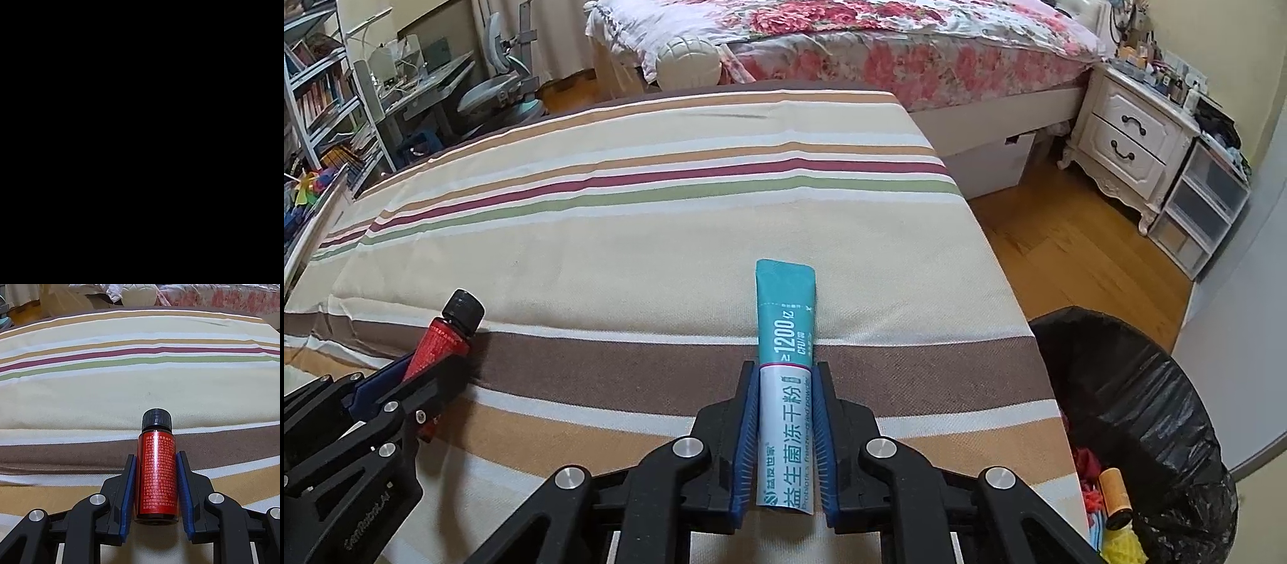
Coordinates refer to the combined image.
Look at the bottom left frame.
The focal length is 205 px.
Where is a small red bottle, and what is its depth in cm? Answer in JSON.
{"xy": [156, 479], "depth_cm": 9.6}
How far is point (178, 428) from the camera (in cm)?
15.5
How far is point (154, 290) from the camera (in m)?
0.454
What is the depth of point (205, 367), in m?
0.206
